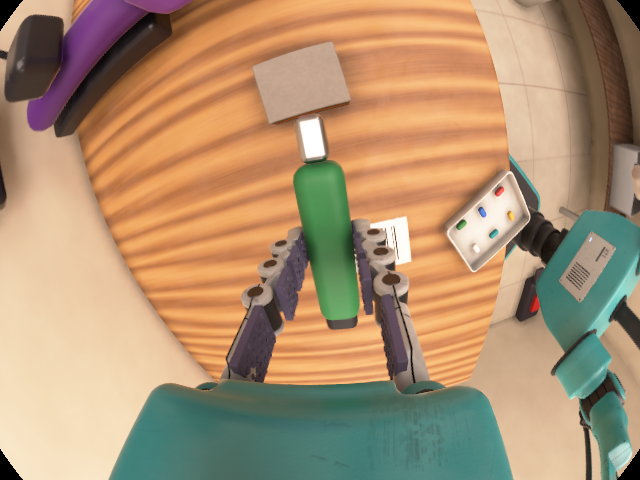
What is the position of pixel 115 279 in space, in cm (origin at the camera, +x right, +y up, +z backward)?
(-46.6, -9.0, -37.3)

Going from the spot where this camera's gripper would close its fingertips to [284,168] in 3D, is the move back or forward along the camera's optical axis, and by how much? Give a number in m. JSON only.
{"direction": "forward", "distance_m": 0.156}

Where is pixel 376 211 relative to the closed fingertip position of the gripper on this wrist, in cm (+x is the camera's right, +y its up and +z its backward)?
(7.5, 4.7, -17.4)

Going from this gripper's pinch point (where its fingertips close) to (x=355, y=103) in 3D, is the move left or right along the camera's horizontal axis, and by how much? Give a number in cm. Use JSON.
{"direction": "right", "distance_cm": 4.0}

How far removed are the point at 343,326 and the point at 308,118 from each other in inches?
5.99

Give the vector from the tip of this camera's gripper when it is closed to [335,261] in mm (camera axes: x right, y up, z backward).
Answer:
(4, -8, 2)

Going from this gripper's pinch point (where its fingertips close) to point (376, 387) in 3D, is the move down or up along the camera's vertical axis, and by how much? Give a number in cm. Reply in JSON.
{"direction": "down", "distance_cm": 2.6}

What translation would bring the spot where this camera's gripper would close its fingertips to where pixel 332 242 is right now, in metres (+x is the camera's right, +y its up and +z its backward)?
(0.001, 0.005, 0.007)

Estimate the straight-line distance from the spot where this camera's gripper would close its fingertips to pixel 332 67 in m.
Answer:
0.210

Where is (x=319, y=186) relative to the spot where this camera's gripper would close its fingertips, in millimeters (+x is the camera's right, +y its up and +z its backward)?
(-7, 36, 21)

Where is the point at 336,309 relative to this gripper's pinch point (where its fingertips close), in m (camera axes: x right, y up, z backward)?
(0.006, -0.045, -0.015)

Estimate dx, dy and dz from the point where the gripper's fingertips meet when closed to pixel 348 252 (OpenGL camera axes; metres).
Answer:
(0.012, -0.002, 0.003)

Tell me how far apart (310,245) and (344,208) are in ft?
0.105

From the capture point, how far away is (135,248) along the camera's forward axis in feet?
1.279

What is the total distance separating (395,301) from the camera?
80 millimetres

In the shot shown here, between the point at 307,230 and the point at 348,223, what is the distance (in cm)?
2.6

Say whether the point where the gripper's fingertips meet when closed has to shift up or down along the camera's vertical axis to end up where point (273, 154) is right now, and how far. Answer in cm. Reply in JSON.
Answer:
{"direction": "up", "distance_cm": 12.4}

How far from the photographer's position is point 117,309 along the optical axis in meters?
0.358

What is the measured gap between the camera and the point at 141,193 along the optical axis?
333 millimetres

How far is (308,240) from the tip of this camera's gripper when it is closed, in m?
0.015
